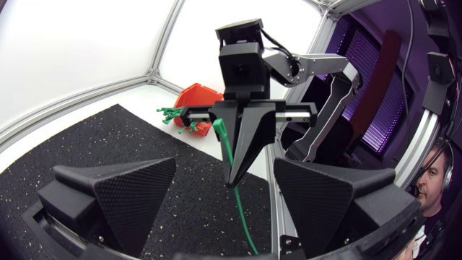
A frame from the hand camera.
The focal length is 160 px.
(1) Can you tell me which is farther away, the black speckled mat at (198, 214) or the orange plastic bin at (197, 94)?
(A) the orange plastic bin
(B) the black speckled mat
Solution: (A)
